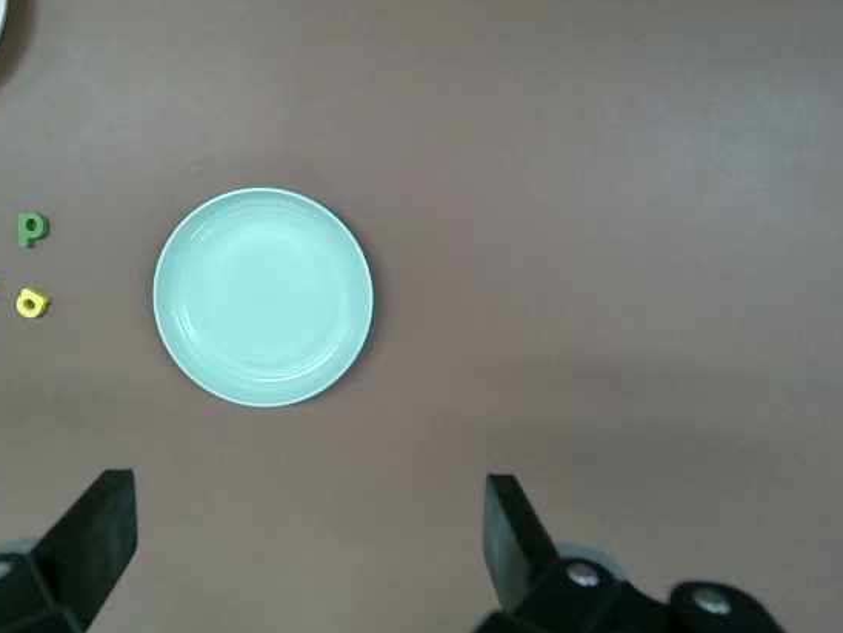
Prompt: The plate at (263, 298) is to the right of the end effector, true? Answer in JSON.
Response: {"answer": false}

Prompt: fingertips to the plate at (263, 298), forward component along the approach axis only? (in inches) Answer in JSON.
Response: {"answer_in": 15.5}

